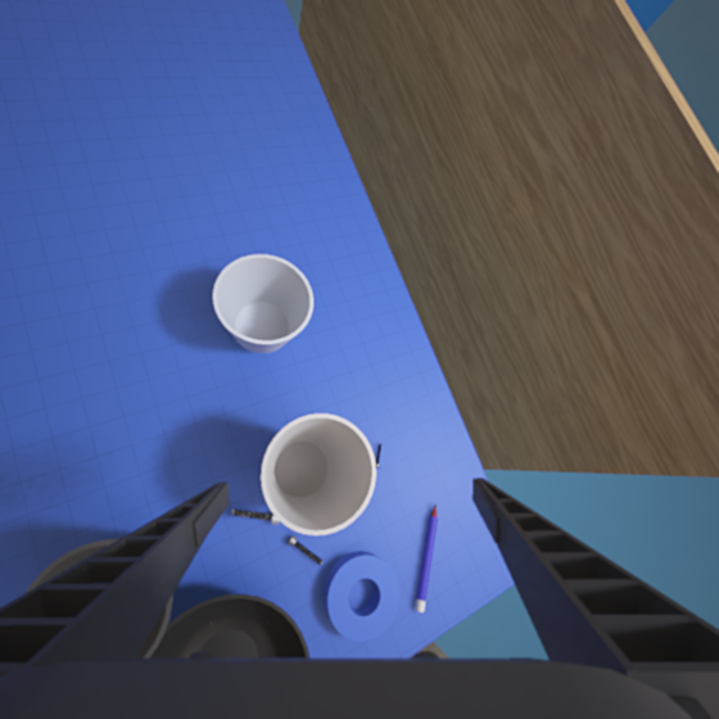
Q1. What distance separates the pen located at (426,561) from the bolt located at (257,516), in mm?
A1. 182

Q2. What's the camera depth reading for the pen located at (426,561), in mm?
A2. 376

Q3. how much behind the bolt located at (257,516) is pixel (692,598)
Give it in mm.
A3. 929

Q4. Let me check the distance from the cup located at (319,474) to pixel (13,10). Give it in mm.
A4. 633

Q5. Pixel (342,13) is it farther from camera than pixel (13,10)? True or false?
A5. True.

Q6. Can you see whether pixel (460,643) or pixel (190,347) is farther from the camera?
A6. pixel (460,643)

Q7. Checking: how far is the cup located at (319,474) from my camera right now, in mm?
A7. 373

